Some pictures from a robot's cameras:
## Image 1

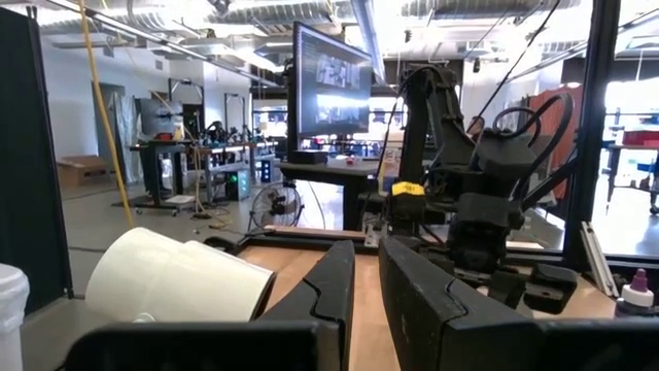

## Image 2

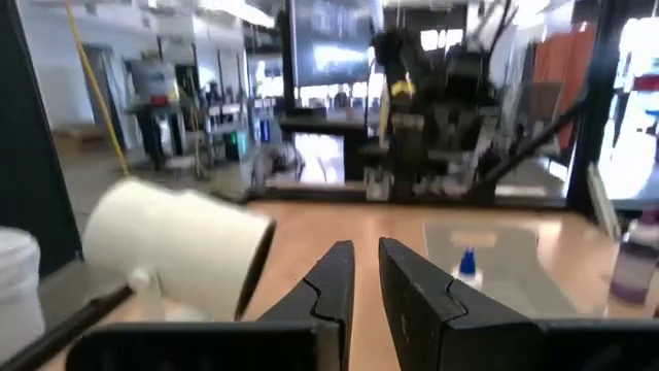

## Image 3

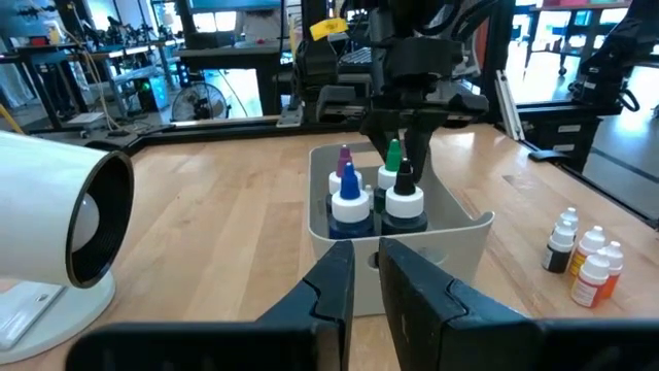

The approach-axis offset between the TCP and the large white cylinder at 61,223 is 9.5 cm.
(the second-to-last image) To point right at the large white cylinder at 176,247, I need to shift 14.8 cm left and 9.3 cm down.
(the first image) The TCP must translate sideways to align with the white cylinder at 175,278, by 15.5 cm left.
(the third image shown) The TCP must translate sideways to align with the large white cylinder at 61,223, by 18.4 cm left.
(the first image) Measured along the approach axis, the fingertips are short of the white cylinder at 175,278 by 16.2 cm.
